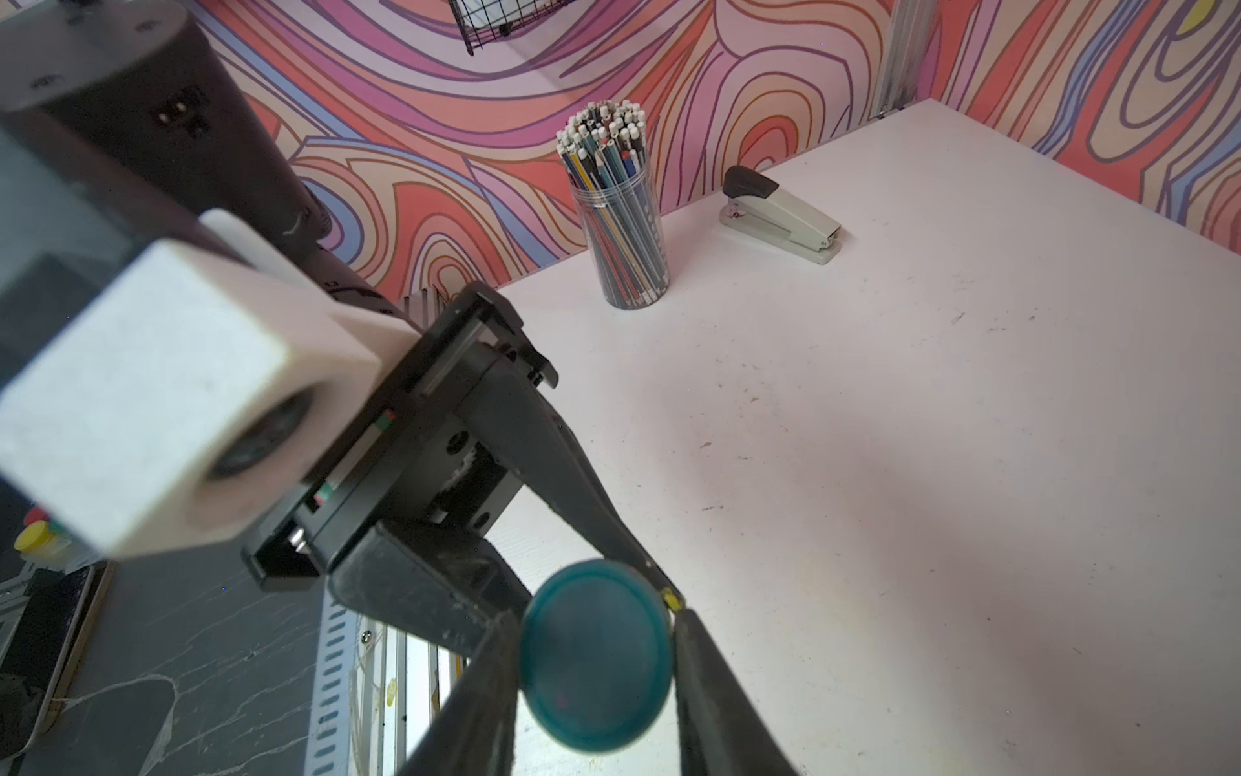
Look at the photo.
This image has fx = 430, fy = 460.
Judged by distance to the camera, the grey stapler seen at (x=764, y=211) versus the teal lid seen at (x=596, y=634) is farther.
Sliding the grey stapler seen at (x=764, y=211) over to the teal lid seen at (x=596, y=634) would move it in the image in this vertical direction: down.
